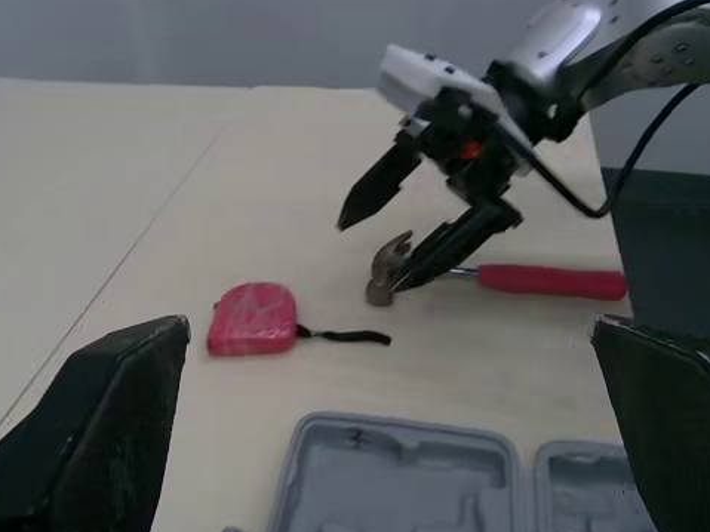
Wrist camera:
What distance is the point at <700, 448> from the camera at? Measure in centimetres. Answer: 7.3 centimetres.
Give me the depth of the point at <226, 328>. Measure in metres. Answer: Looks like 0.387 metres.
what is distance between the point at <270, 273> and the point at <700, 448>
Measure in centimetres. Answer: It's about 39.1 centimetres.
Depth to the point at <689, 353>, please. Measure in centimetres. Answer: The camera is 7.7 centimetres from the point at <689, 353>.
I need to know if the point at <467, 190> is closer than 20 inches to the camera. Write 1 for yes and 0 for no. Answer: 1
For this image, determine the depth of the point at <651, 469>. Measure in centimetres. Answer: 8.5 centimetres, roughly.
